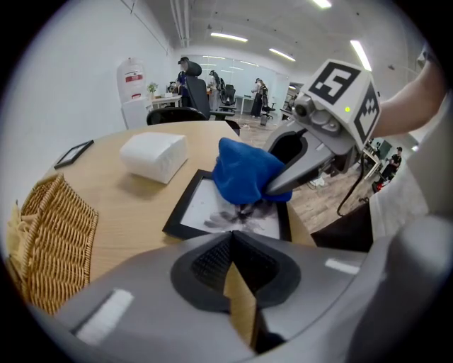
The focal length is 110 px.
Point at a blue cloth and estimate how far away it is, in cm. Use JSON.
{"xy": [244, 170], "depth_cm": 12.2}
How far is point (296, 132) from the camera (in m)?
0.129
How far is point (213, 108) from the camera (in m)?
3.480
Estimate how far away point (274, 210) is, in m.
0.143
